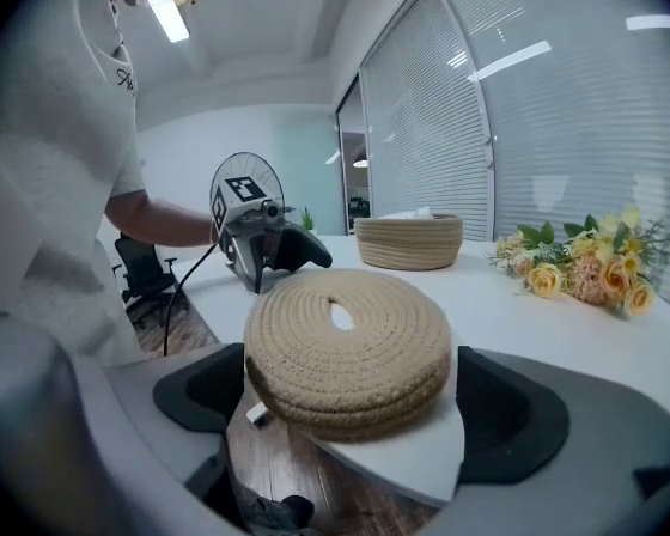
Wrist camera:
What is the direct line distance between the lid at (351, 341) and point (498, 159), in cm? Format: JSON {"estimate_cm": 82.5}
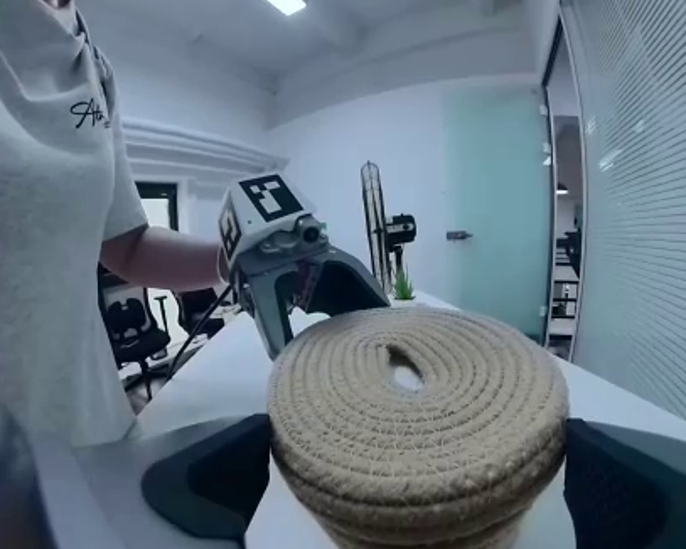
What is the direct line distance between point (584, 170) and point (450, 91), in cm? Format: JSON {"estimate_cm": 154.1}
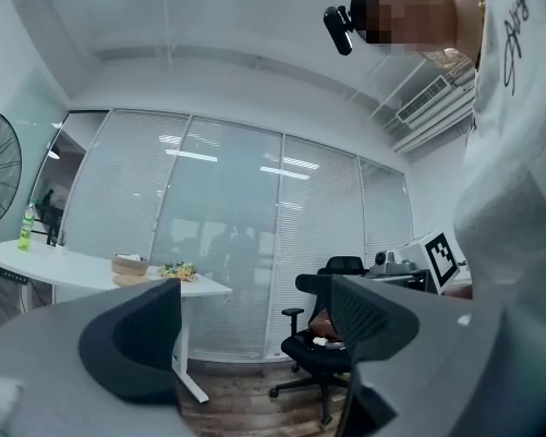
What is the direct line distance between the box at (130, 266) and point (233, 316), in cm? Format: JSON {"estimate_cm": 95.1}
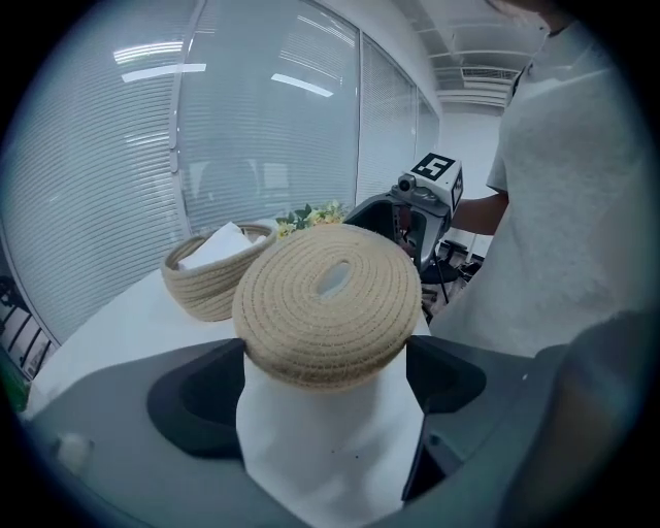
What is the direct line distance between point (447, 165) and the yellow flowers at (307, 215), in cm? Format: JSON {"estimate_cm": 38.1}
